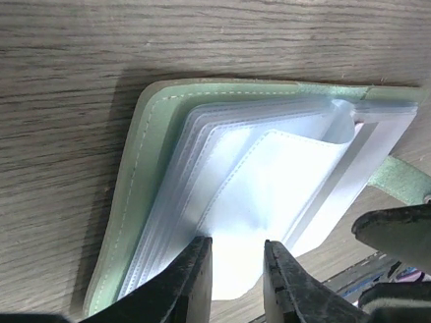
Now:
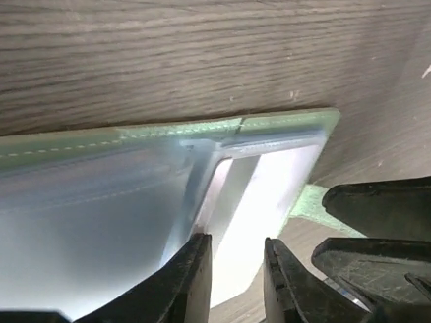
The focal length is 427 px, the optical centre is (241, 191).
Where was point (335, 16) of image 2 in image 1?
[429, 15]
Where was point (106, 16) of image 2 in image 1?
out of view
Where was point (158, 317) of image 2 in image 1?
on the gripper
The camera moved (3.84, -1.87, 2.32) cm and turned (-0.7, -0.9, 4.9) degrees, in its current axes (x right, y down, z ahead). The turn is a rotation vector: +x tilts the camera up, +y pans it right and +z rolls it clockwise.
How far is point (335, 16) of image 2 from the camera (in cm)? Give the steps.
Same point in image 1: (429, 15)
Lens distortion: small
With the camera's turn undone = (429, 15) rotated by (0.7, 0.9, -4.9) degrees = (422, -8)
Shift in x = 422 - 335 = 87 px
Pixels from centre = 422 - 241 = 181 px
Depth = (focal length * move right - pixels from centre * move ahead) / shift = (427 * 3.84 - 181 * 2.32) / 87 = (1639.68 - 419.92) / 87 = 1219.76 / 87 = 14.0 cm
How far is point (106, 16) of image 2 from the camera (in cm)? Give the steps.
Same point in image 1: out of view, so can't triangulate
Depth: about 8.7 cm
